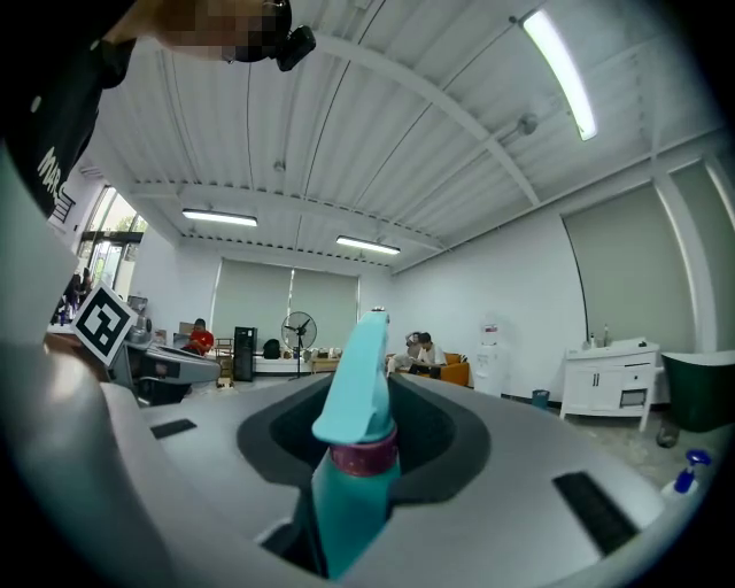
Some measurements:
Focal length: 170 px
* **Euclidean distance the spot at column 270, row 233 to the spot at column 463, row 277 (metres):** 3.72
* **the spot at column 484, row 339 distance from lens (metres):** 2.18
* **dist the spot at column 484, row 339 to the spot at column 306, row 306 (metres):** 3.57
* **depth to the spot at column 225, row 287 (metres):** 3.16
* **the spot at column 472, row 291 to the spot at column 418, row 275 dist (metres):** 1.43
